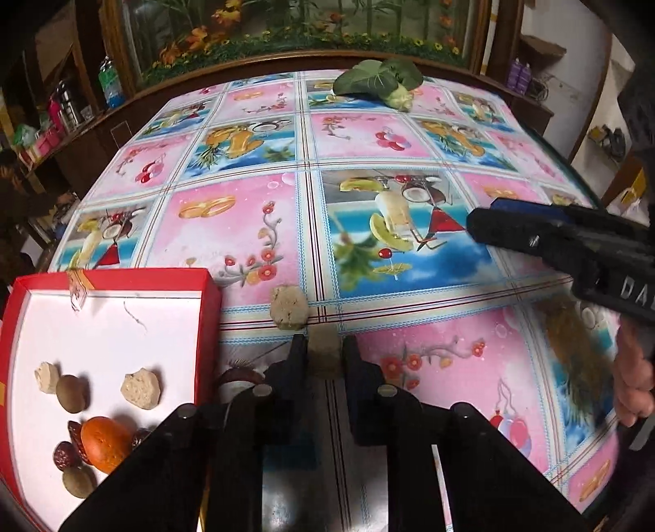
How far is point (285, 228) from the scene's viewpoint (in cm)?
17.6

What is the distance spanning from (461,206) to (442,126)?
191 mm

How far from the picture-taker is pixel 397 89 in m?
0.282

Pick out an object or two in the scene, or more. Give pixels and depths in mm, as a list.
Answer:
- leafy green vegetable [379, 81]: 283 mm
- beige fruit chunk [324, 354]: 114 mm
- red tray [211, 311]: 125 mm

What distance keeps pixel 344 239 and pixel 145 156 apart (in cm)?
30.4

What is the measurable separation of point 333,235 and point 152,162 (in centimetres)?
26.1

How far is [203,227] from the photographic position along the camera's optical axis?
17.8 cm

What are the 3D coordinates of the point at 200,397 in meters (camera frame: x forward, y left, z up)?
(0.094, 0.056, -0.054)

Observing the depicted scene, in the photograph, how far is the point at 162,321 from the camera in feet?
0.434

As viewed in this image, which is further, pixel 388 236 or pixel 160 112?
pixel 160 112

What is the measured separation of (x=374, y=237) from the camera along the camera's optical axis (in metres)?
0.172

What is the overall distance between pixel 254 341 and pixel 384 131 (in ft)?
0.882

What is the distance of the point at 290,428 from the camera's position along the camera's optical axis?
68 millimetres

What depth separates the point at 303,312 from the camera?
133mm

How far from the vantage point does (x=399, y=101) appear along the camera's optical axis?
0.292 meters

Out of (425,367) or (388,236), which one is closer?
(425,367)

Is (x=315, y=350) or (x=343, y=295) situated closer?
(x=315, y=350)

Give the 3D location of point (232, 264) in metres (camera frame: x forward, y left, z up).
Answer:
(0.160, 0.061, 0.008)
